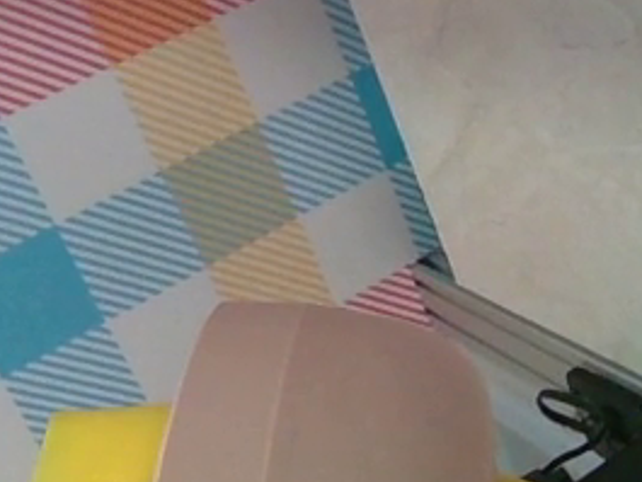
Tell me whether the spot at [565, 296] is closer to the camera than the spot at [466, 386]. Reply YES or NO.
NO
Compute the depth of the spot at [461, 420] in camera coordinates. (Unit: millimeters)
The depth is 77 mm.
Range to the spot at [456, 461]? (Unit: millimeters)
Around 74 mm.
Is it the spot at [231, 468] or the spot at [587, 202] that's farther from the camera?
That would be the spot at [587, 202].
